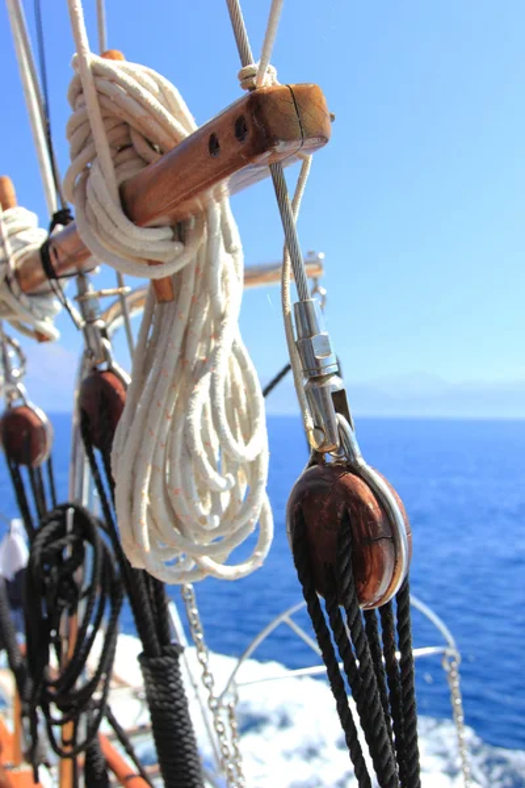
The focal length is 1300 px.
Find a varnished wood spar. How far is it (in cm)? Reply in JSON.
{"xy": [206, 168], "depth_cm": 126.5}
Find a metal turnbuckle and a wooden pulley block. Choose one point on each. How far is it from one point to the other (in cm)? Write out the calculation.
Metal turnbuckle: at (320, 376), depth: about 115.5 cm
Wooden pulley block: at (365, 525), depth: about 112.2 cm
Gap in the image plane: about 13.5 cm
Depth gap = 115.5 - 112.2 = 3.3 cm
Straight-line distance = sqrt(gap in the image plane^2 + depth gap^2) = sqrt(13.5^2 + 3.3^2) = 13.9 cm
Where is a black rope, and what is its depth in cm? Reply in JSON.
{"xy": [327, 646], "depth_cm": 117.4}
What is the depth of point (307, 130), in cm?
117.1
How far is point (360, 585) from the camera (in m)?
1.144
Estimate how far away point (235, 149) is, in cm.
119.6
